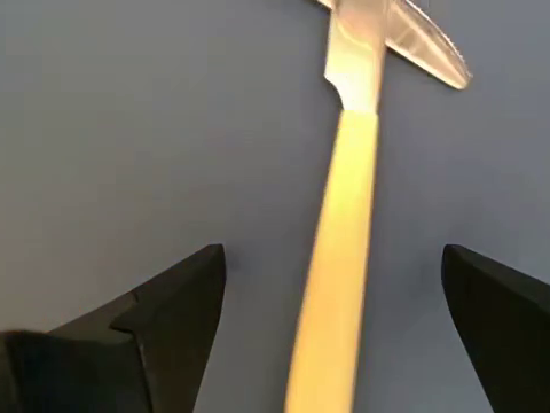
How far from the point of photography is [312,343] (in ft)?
0.34

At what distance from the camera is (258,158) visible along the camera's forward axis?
10.8 cm

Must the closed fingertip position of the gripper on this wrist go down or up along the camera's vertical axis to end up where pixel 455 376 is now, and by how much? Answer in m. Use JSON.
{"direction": "down", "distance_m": 0.034}

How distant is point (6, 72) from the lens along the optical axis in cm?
11.1

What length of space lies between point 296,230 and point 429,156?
0.146 ft

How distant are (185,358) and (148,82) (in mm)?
76

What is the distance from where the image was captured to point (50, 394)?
0.04 m

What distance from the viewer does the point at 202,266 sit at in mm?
90

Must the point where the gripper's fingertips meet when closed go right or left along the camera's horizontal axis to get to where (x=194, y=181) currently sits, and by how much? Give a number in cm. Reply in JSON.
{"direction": "left", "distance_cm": 4.2}

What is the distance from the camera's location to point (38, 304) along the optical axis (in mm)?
116

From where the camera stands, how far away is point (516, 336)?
72 millimetres

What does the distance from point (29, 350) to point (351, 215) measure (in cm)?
7.7

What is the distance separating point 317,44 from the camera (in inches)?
4.10

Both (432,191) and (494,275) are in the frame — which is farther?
(432,191)

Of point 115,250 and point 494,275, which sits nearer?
point 494,275

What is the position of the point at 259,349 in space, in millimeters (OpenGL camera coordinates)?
(-5, -43, -113)

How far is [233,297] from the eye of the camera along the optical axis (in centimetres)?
11.2

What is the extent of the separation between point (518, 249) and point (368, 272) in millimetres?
46

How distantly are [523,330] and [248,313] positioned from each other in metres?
0.07

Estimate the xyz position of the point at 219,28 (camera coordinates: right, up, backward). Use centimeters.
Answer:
(-1.6, 5.1, -10.6)

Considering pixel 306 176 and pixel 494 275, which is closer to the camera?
pixel 494 275

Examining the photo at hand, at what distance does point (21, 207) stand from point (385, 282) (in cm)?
11.1

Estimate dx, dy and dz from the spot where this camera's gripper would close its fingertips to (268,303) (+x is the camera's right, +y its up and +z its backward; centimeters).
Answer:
(-2.0, -1.0, -0.3)

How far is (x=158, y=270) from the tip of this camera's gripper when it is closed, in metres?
0.05

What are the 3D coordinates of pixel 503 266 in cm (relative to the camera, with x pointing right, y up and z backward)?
(5.6, -1.5, -8.7)
